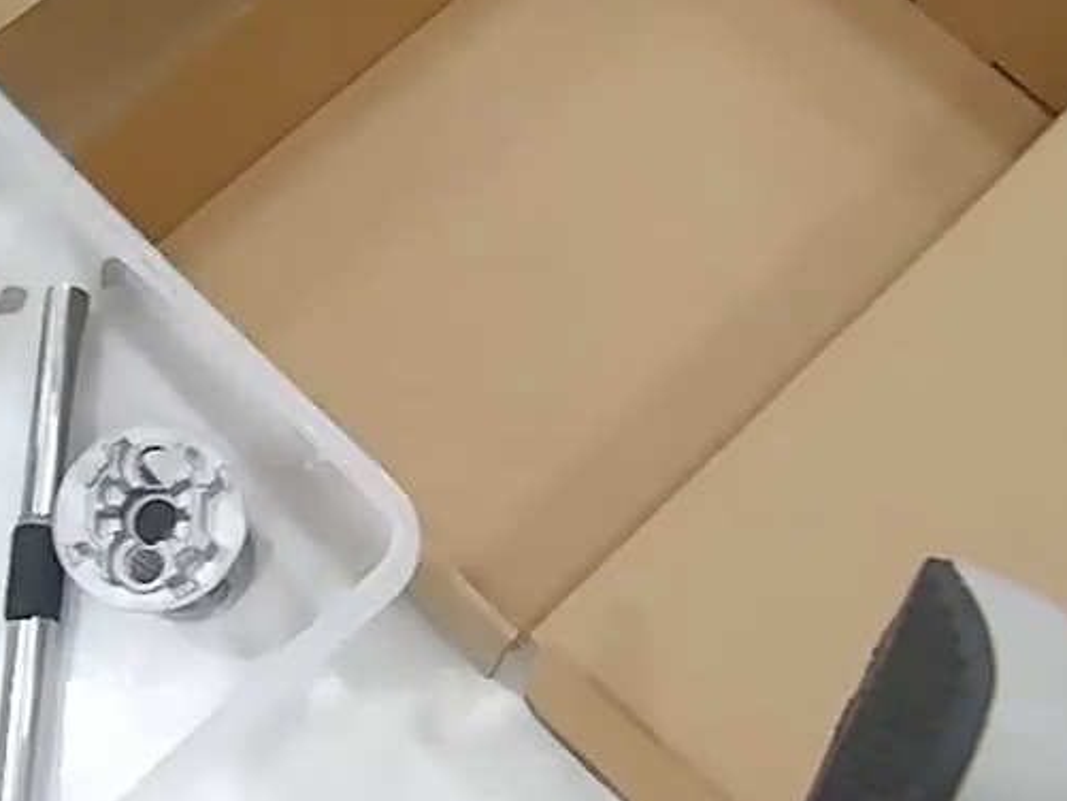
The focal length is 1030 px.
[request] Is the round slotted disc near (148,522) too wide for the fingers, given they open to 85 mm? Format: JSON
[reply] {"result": false}
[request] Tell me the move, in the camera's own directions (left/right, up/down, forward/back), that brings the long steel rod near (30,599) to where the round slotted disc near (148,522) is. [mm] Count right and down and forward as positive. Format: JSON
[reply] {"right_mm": 39, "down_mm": -25, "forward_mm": 1}
